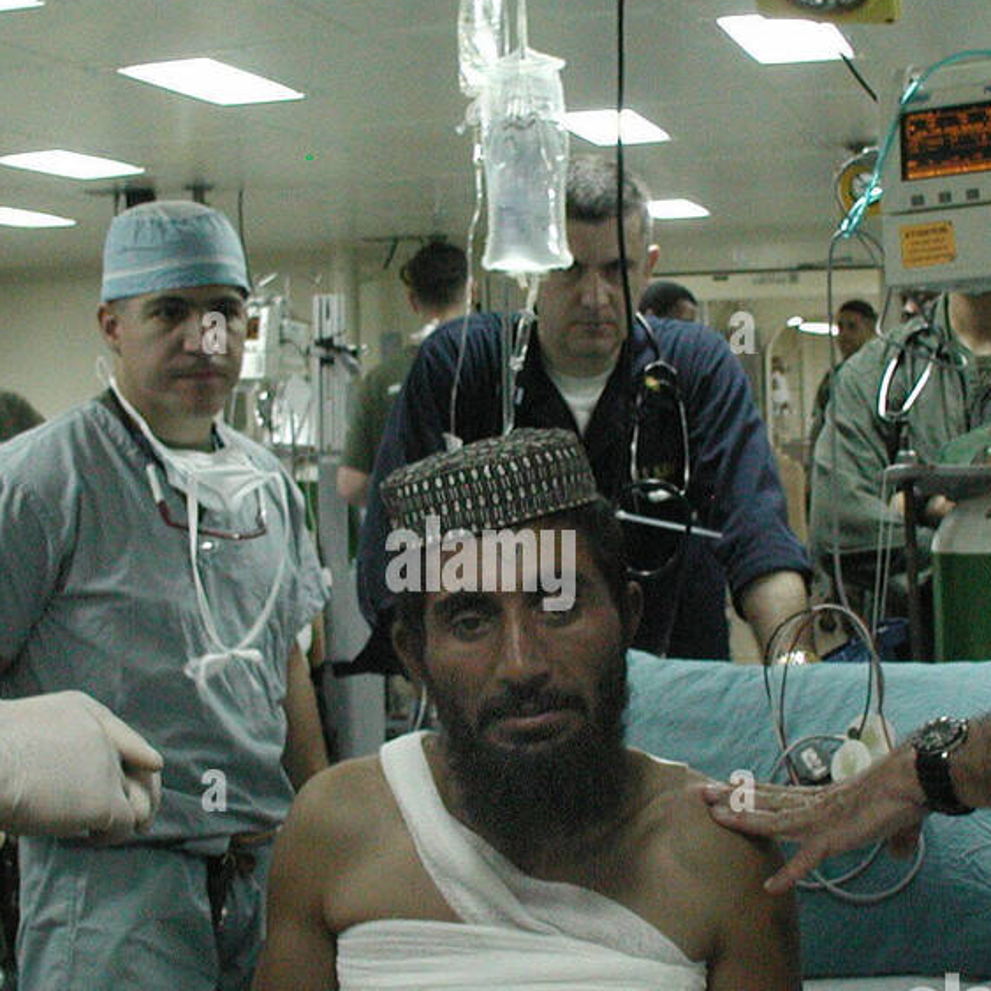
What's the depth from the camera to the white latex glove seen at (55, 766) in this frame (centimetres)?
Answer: 135.9 centimetres
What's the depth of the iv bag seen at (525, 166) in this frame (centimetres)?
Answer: 234.4 centimetres
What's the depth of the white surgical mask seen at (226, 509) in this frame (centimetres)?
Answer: 231.6 centimetres
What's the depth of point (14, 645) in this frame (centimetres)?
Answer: 218.9 centimetres
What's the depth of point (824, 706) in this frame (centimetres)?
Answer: 222.3 centimetres
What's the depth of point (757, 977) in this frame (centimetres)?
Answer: 175.8 centimetres
